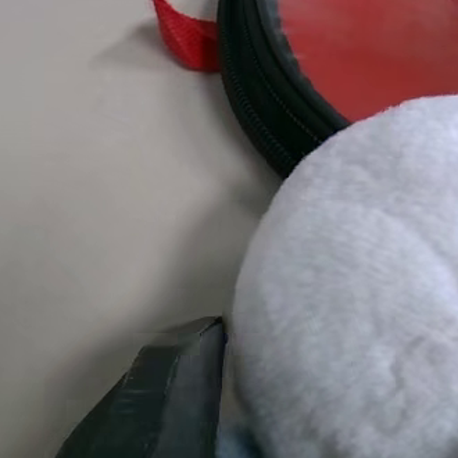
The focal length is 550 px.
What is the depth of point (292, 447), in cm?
8.2
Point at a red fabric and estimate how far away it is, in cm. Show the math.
Location: (192, 38)
Opposite edges: (173, 56), (192, 19)
Apparent span = sqrt((192 - 173)^2 + (56 - 19)^2) = 42 px
True span: about 1.3 cm
Depth = focal length * true span / apparent span = 550 * 1.3 / 42 = 17.0 cm
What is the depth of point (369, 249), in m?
0.084
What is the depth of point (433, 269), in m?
0.083
